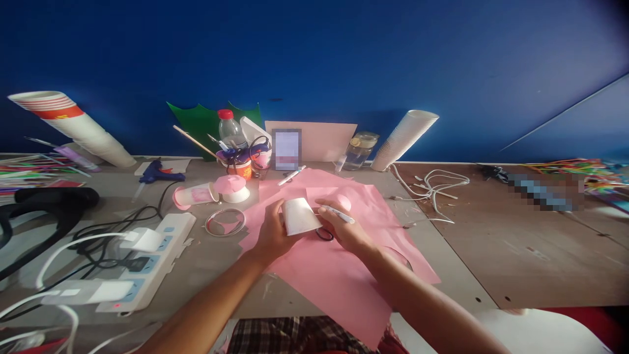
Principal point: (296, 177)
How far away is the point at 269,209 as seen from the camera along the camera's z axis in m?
0.289

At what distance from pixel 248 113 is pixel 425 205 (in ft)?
1.907

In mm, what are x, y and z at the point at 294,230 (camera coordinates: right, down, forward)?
(-3, 121, 267)

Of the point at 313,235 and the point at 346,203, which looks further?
the point at 346,203

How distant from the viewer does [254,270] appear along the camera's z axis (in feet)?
0.830

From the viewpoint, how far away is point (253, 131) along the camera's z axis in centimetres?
43.3

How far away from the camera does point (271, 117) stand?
41.6 centimetres

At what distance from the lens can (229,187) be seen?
0.359 meters

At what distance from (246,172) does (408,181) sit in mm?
520

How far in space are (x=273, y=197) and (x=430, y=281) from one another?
388 mm

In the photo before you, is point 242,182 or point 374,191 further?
point 374,191

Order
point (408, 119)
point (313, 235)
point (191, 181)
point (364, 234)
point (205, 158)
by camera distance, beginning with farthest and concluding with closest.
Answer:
point (205, 158) > point (191, 181) > point (408, 119) > point (313, 235) > point (364, 234)

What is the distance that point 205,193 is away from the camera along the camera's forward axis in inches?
14.33

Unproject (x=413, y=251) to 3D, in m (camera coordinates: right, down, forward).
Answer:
(0.248, 0.209, 0.333)

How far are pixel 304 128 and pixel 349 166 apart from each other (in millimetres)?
222

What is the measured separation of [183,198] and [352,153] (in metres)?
0.483

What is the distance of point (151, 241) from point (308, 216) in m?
0.281

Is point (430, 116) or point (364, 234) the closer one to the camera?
point (364, 234)

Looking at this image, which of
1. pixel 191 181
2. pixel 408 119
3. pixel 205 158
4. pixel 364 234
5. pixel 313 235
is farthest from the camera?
pixel 205 158

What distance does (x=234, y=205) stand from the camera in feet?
1.328

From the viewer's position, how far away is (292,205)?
28.5cm

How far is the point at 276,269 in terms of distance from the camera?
29.8 centimetres

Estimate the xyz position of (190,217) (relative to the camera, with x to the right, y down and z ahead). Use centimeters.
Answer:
(-23.7, 11.8, 34.7)
